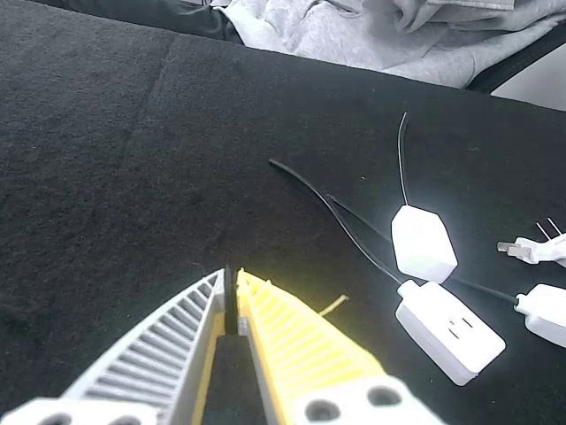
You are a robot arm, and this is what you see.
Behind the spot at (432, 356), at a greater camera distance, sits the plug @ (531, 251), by 5.3 centimeters.
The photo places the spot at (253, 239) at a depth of 24.2 centimeters.
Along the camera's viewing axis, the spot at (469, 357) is 19.5 centimeters out.
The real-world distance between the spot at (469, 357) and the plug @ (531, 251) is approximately 10.7 centimeters.
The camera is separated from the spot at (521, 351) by 22.7 centimeters.
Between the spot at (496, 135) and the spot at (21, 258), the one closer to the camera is the spot at (21, 258).
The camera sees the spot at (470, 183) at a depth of 32.0 centimeters.
